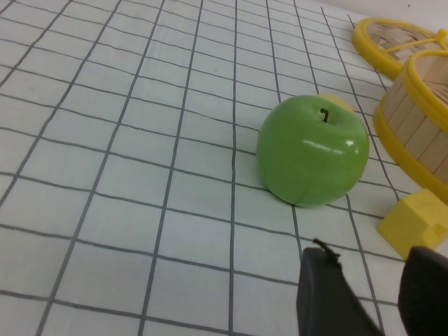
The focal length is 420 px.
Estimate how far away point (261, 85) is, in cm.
45.5
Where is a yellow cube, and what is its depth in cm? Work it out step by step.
Pixel: (417, 224)
Endpoints: (394, 249), (441, 201)
Apparent size = sqrt((441 - 394)**2 + (249 - 201)**2) = 67 px
Physical size ~ 5.0 cm
Distance = focal length * physical size / apparent size = 420 * 5.0 / 67 = 31.3 cm
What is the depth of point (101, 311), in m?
0.226
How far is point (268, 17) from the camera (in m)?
0.610
